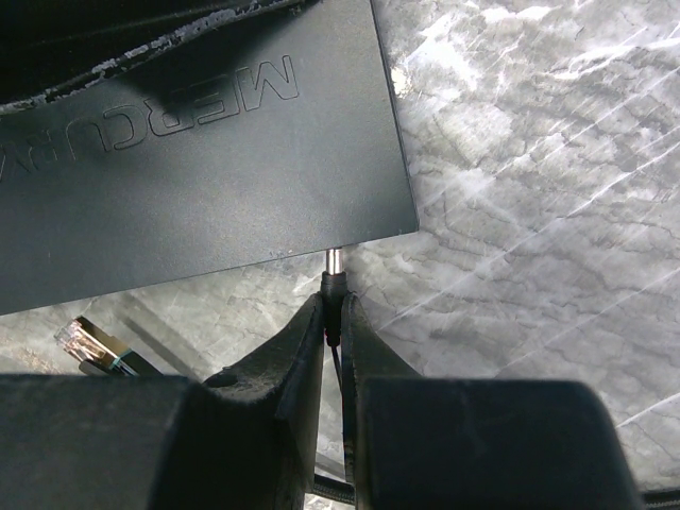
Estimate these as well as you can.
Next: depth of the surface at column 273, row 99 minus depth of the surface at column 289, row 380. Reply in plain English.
4.8 centimeters behind.
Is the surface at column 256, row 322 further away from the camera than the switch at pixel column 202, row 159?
yes
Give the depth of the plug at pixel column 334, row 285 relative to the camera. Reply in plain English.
I'd estimate 13.9 centimeters.
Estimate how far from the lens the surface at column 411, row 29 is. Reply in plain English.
About 12.8 centimeters from the camera.
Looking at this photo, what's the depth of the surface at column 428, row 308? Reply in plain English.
About 14.7 centimeters from the camera.
